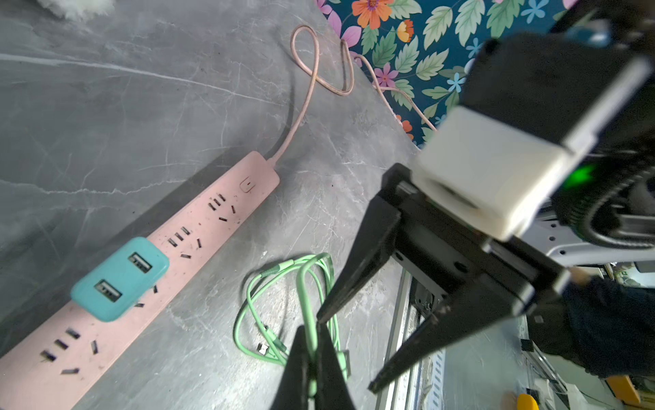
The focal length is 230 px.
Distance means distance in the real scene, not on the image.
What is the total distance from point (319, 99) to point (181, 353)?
0.360 meters

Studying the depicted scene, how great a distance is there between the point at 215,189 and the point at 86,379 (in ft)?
0.464

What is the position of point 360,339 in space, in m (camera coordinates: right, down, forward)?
(0.058, 0.164, 0.301)

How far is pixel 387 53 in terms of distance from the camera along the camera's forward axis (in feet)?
1.652

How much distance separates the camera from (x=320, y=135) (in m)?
0.362

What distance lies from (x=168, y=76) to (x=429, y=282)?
0.303 metres

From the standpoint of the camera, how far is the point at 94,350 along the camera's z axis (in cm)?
14.2

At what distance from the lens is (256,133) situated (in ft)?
0.948

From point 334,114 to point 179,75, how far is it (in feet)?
0.765

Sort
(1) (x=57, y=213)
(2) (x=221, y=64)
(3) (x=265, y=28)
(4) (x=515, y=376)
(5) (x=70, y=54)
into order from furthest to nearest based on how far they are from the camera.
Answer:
(4) (x=515, y=376) > (3) (x=265, y=28) > (2) (x=221, y=64) > (5) (x=70, y=54) > (1) (x=57, y=213)

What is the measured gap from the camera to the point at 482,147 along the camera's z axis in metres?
0.061

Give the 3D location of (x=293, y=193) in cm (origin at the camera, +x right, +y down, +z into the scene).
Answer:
(-3.0, -1.5, 29.9)

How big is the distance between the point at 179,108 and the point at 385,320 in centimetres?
36.4

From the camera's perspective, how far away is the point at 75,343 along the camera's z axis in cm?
13.8

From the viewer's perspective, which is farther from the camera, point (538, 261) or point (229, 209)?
point (229, 209)

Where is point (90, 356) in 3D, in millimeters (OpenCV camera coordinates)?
(-139, 87, 141)

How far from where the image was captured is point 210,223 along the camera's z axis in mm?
201

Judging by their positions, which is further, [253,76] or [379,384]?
[253,76]

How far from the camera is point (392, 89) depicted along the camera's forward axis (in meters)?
0.535

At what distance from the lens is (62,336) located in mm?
135

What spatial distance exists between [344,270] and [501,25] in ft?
1.749

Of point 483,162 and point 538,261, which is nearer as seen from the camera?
point 483,162

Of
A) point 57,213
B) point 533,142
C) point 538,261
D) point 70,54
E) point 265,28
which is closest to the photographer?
point 533,142
